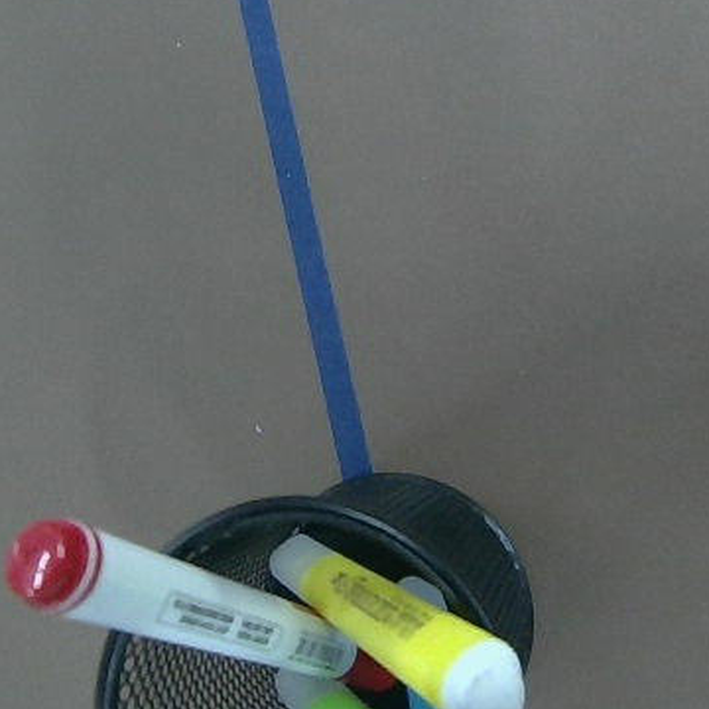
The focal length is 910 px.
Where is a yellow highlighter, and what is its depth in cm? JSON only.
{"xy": [459, 666], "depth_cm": 15.2}
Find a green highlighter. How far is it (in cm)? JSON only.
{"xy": [323, 706], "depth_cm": 21.7}
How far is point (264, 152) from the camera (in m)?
0.299
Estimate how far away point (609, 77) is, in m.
0.277
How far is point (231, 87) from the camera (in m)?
0.304
